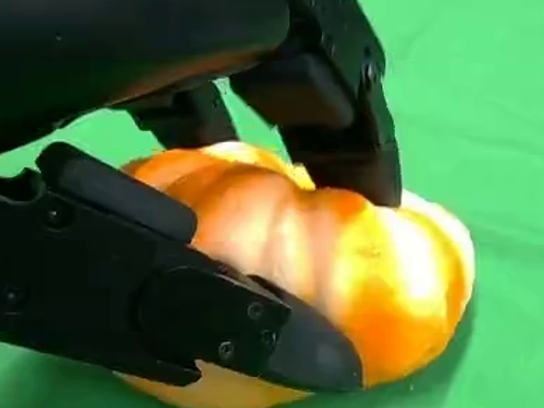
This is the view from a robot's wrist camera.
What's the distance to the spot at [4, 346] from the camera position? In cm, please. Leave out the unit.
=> 16.8
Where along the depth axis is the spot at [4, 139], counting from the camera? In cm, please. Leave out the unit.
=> 6.5
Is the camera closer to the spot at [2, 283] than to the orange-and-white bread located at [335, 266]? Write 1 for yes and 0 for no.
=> 1
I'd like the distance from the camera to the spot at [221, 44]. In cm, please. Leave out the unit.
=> 7.8
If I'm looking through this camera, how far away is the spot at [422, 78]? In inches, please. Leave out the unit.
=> 12.2
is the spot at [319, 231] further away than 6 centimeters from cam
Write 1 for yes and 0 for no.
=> 1
